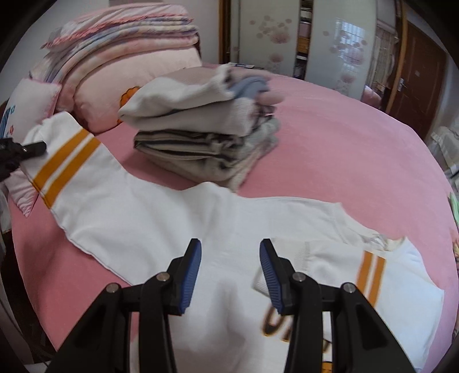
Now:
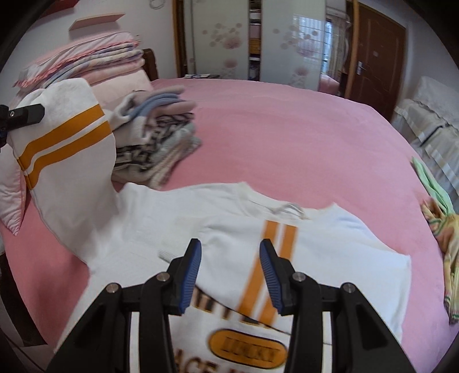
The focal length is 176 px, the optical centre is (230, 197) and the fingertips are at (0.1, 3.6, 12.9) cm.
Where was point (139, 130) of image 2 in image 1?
[244, 117]
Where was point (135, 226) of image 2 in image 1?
[219, 245]
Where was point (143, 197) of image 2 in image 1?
[227, 204]
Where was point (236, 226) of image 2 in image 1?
[338, 255]
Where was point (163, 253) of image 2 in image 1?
[259, 285]
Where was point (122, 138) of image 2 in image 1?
[209, 120]
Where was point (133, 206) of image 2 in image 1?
[215, 216]
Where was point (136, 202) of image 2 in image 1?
[219, 210]
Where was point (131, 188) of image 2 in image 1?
[212, 190]
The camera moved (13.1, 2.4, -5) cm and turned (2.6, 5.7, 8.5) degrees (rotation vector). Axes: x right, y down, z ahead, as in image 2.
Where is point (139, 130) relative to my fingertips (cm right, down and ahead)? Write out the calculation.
Same point in image 1: (244, 117)
Lens distortion: too large to triangulate
Depth by eye ≈ 24.0 cm
Right of the camera ≈ -14.5 cm
Down from the camera ≈ -10.7 cm
Offset = (right, down, depth) − fingertips = (-14.5, -10.7, 24.0) − (0.1, 3.6, 12.9) = (-14.6, -14.3, 11.1) cm
Between the fingers? no
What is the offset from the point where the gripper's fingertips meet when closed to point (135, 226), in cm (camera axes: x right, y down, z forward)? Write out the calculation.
Same point in image 1: (219, 245)
Lens distortion: too large to triangulate
Depth by eye ≈ 25.7 cm
Right of the camera ≈ -15.7 cm
Down from the camera ≈ 4.8 cm
Offset = (right, down, depth) − fingertips = (-15.7, 4.8, 25.7) − (0.1, 3.6, 12.9) = (-15.8, 1.2, 12.8) cm
Between the fingers? no
